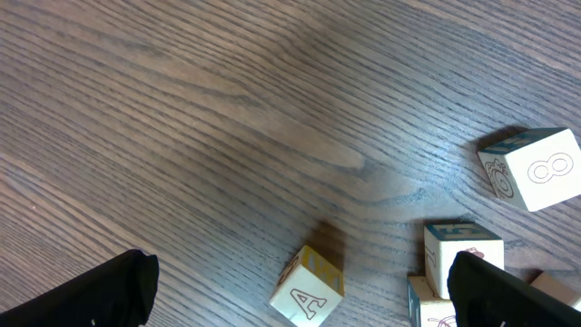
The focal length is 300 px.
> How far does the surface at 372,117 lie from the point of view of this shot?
roughly 176 mm
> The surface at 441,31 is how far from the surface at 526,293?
roughly 149 mm
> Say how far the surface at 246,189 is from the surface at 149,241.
roughly 81 mm
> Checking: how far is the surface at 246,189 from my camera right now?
roughly 192 mm
